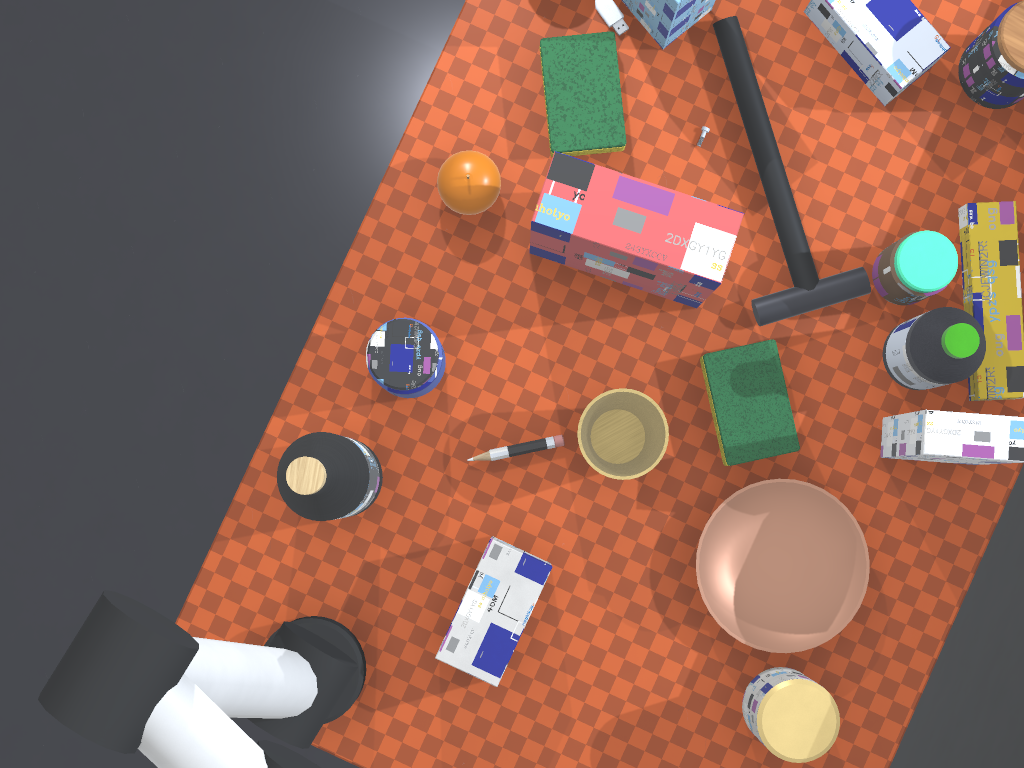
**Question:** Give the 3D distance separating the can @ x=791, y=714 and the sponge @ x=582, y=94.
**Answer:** Roughly 2.0 feet in a straight line.

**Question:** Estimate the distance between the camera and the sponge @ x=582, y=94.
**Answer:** Estimated at 5.5 feet.

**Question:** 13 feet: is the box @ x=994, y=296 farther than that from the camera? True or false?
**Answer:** False.

